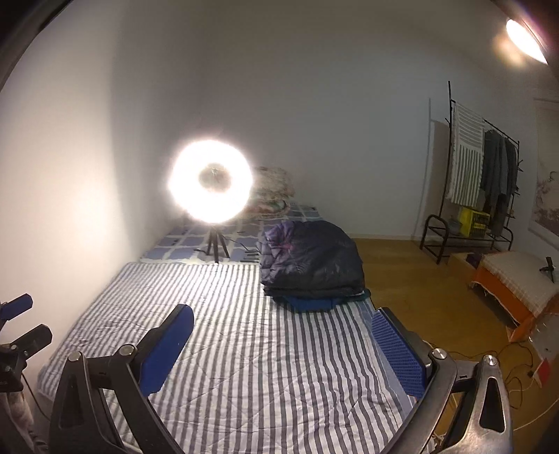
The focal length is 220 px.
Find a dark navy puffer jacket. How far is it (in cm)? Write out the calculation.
Position in the image: (311, 259)
Edge pixels: (261, 259), (360, 258)
Size in pixels = √((360 − 261)² + (259 − 258)²) = 99 px
Real size ≈ 30.5 cm
Distance from the camera = focal length × real size / size in pixels = 220 × 30.5 / 99 = 67.8 cm
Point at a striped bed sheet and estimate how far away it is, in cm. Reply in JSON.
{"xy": [262, 377], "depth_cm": 40.9}
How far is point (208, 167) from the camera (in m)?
0.76
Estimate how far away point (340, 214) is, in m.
1.86
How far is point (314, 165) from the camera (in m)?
1.68
